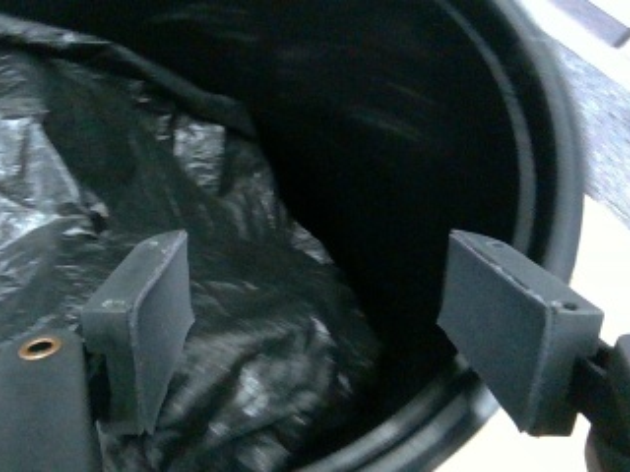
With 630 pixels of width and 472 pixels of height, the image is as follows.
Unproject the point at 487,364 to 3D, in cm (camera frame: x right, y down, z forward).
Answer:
(3.4, 2.6, 8.8)

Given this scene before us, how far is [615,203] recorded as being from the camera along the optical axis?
1249 millimetres

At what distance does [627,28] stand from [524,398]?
72.95 inches

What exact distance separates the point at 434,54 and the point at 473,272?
12.9 cm

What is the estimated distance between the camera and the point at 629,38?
4.930 ft

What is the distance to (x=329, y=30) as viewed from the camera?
21.1cm

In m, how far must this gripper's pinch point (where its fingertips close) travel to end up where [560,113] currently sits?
0.099

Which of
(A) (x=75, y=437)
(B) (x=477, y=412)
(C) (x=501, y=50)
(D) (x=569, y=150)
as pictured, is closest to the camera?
(A) (x=75, y=437)

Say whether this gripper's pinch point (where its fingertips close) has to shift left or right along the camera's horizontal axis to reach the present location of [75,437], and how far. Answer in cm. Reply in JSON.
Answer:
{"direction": "left", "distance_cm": 2.7}

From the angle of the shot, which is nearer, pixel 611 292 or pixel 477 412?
pixel 477 412

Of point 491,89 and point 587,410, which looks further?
point 491,89

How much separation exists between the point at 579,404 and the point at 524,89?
0.390 feet

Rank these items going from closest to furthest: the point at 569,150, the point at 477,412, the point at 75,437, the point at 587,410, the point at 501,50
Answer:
the point at 75,437 < the point at 587,410 < the point at 477,412 < the point at 569,150 < the point at 501,50

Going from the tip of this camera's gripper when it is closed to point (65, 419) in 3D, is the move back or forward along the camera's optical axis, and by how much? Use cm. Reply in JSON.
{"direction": "back", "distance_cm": 6.3}

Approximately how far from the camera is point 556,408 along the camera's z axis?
76 millimetres

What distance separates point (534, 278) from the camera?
0.081 m

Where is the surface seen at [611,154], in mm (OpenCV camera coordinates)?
(864, -240, 1325)

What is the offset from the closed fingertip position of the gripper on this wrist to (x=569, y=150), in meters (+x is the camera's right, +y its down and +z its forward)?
(0.080, -0.033, 0.028)

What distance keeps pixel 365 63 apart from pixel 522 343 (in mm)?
171

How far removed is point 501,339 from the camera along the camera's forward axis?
8.3cm

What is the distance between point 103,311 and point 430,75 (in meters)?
0.174

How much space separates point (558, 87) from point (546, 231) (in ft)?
0.174

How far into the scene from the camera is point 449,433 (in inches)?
4.59

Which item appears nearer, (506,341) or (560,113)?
(506,341)

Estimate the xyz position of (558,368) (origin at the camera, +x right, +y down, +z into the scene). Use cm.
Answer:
(4.0, 2.2, 7.3)

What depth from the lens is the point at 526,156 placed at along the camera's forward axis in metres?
0.152

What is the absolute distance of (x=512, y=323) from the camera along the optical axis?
0.080 m
